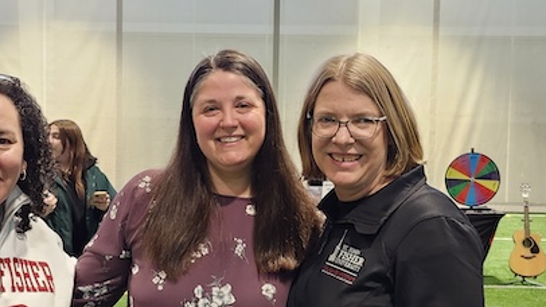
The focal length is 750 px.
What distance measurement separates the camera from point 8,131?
58.9 inches

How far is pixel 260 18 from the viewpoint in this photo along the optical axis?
16.5m

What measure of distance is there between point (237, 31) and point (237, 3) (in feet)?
1.97

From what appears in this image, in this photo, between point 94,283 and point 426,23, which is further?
point 426,23

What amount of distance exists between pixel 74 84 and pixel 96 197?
41.3ft

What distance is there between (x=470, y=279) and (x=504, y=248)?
34.5 ft

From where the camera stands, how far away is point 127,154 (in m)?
16.2

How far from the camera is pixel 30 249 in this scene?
1.55 meters

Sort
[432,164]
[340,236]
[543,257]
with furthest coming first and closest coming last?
[432,164] → [543,257] → [340,236]

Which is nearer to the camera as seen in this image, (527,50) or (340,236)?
(340,236)

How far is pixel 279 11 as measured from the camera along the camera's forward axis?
53.8ft

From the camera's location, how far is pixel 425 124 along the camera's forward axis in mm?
16148

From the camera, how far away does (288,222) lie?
1.67 m

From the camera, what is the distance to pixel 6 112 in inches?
59.3

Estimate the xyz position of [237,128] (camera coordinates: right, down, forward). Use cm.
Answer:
(-8, -5, 166)

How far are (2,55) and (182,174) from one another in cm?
1588

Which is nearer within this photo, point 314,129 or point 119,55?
point 314,129

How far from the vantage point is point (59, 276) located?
5.24 ft

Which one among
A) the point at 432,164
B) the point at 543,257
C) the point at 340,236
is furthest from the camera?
the point at 432,164

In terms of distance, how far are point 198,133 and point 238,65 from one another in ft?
0.58

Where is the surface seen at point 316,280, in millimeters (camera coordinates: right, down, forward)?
(88, 256, 1496)

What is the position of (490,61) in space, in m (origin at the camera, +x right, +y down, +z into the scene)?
(4.66, -1.96, 16.17)

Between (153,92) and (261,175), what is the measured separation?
586 inches
